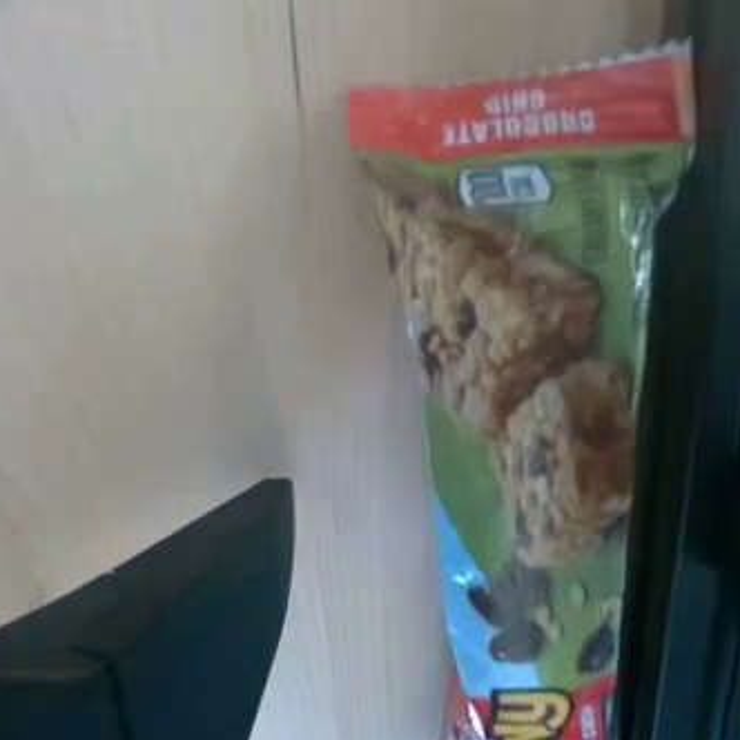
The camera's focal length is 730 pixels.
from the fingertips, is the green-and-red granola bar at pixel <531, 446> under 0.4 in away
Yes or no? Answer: No
